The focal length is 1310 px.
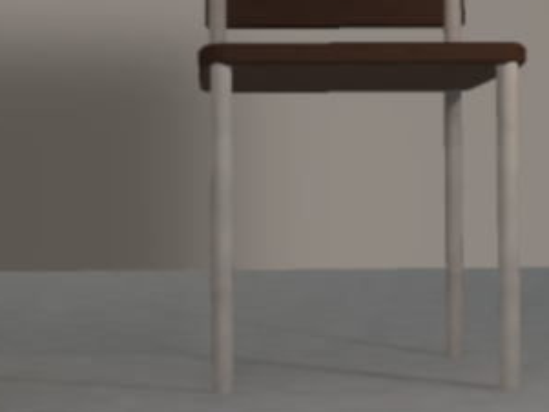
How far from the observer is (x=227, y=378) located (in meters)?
1.712

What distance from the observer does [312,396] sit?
5.519 feet

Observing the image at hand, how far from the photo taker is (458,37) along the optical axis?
83.22 inches

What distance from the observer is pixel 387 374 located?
6.230ft

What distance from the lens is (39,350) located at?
7.331 feet
